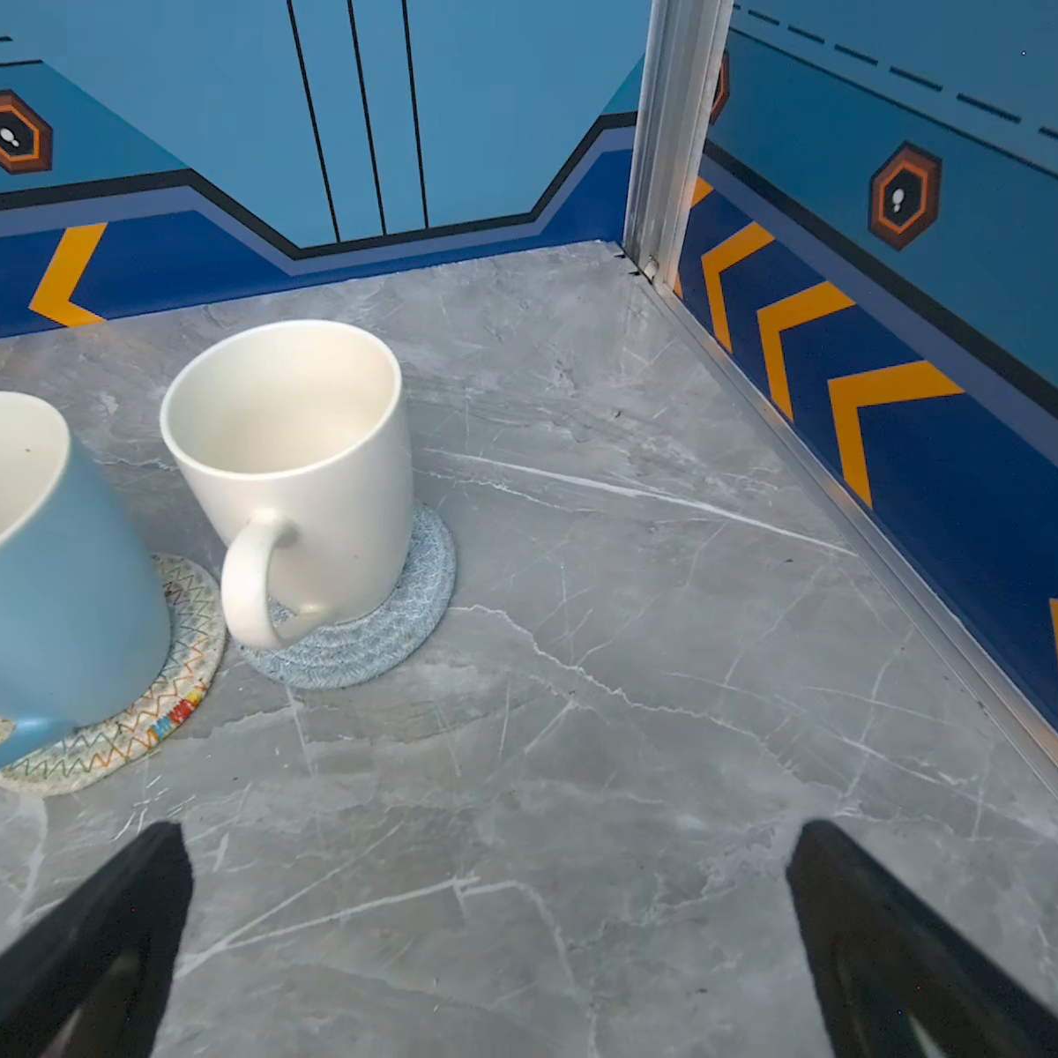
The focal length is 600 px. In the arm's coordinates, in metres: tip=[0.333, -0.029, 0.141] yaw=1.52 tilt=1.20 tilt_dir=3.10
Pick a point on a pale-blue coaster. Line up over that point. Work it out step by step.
Pale-blue coaster: pixel (404, 614)
Where the gripper would land: (503, 969)
Gap right in the image ≈ -0.043 m
Gap up in the image ≈ 0.123 m
Image right, in the arm's axes = (cos(yaw), sin(yaw)) = (cos(1.52), sin(1.52)) = (0.051, 0.999)
Image up, in the arm's axes = (-sin(yaw), cos(yaw)) = (-0.999, 0.051)
Move = gap right * image right + gap up * image up = -0.043 * (0.051, 0.999) + 0.123 * (-0.999, 0.051) = (-0.125, -0.037) m
Target = tip + move = (0.333, -0.029) + (-0.125, -0.037) = (0.208, -0.066) m
Length of the move = sqrt((-0.125)^2 + (-0.037)^2) = 0.130 m
Lined up before moving (within 0.02 m)? 0.130 >= 0.02, so no
